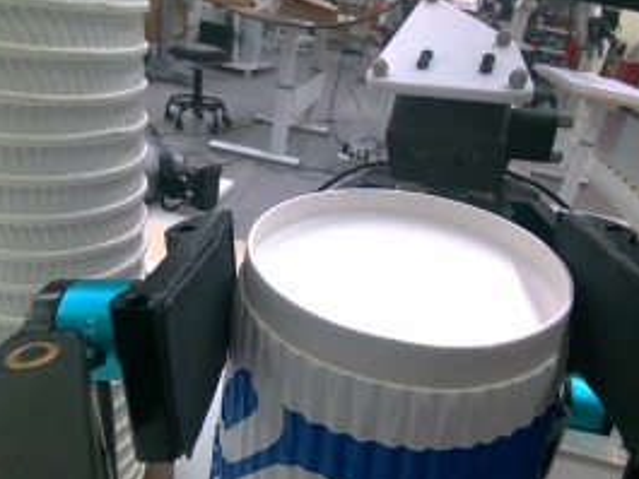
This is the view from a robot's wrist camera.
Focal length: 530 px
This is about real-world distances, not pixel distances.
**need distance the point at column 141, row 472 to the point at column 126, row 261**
roughly 5.5 inches

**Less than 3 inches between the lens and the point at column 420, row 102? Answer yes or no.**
No.

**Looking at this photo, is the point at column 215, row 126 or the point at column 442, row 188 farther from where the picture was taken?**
Looks like the point at column 215, row 126.

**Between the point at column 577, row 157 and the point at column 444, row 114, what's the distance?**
About 106.3 inches apart.

